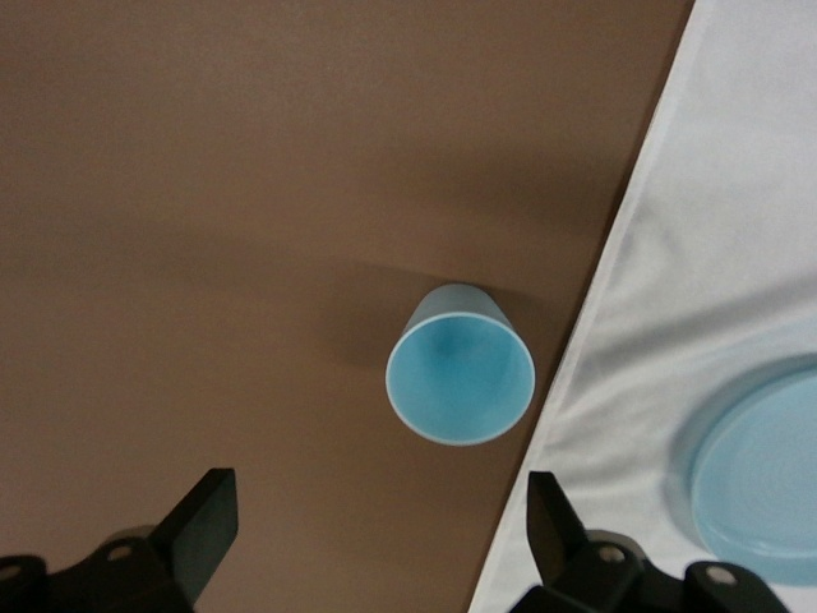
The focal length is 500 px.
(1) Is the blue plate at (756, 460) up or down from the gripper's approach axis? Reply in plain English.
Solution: Go down.
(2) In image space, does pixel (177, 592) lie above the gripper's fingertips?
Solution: No.
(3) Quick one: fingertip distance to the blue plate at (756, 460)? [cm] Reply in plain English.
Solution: Around 32.2 centimeters, I'd say.
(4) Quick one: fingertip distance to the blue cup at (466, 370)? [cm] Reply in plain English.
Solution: Around 17.6 centimeters, I'd say.
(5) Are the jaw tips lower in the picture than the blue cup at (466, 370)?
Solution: Yes.
